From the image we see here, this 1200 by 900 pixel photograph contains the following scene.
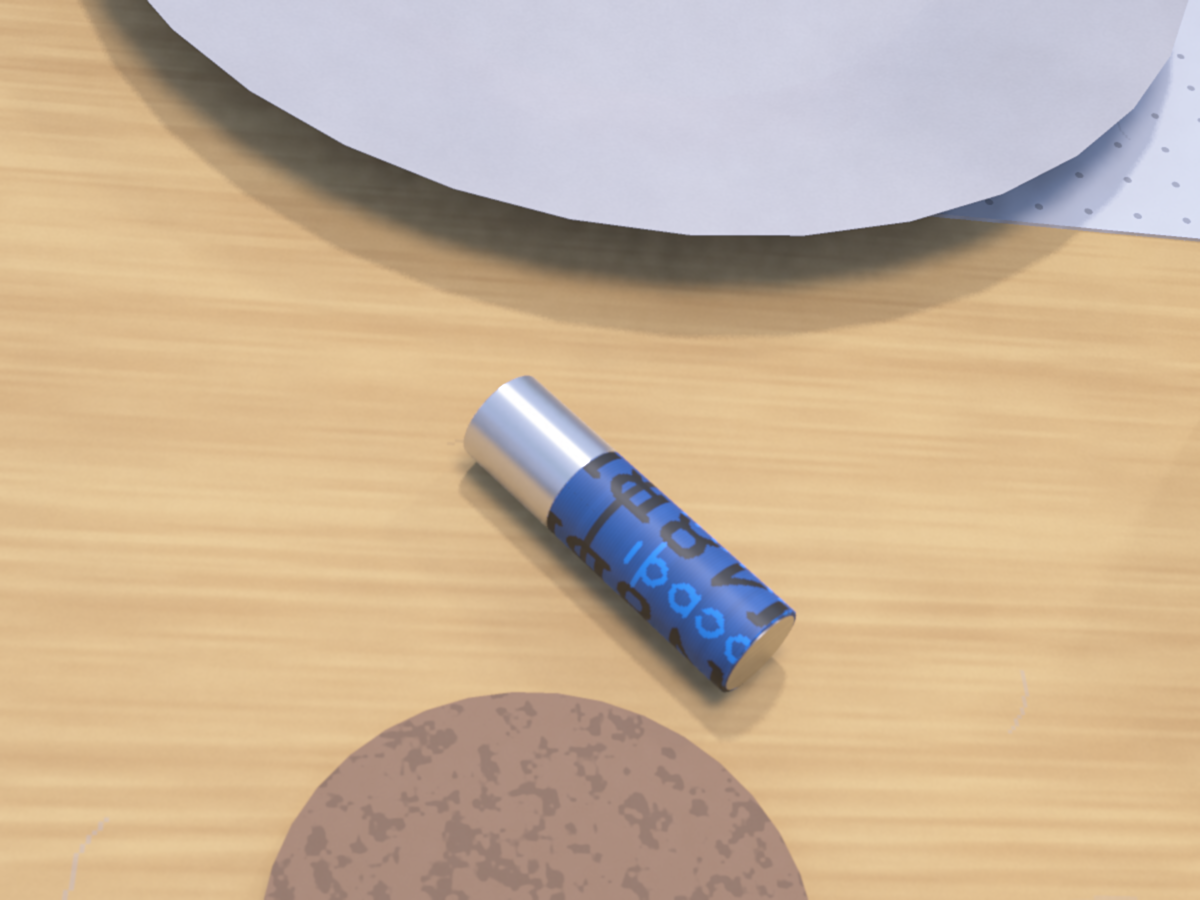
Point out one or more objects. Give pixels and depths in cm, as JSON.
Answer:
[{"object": "battery", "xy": [629, 532], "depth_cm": 30.9}]

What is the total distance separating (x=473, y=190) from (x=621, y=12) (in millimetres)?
84

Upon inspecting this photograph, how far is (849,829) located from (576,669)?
0.053 m

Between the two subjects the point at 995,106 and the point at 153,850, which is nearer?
the point at 153,850

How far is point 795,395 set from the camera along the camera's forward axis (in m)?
0.356

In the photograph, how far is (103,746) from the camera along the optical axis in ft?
0.949

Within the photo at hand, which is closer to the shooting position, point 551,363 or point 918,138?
point 551,363

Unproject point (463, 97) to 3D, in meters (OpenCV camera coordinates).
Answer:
(-0.028, -0.073, 0.376)

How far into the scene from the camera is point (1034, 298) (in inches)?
15.04

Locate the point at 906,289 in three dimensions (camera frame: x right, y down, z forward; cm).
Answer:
(6.3, -3.3, 37.8)

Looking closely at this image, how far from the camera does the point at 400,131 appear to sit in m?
0.359

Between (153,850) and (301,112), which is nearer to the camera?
(153,850)

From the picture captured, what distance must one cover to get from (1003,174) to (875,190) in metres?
0.028

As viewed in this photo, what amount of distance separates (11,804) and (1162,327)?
0.245m

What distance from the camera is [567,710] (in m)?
0.301

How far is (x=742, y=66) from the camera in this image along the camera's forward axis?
1.332 ft

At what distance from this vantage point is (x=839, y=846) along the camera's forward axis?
11.72 inches

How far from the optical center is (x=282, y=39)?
37.3 cm
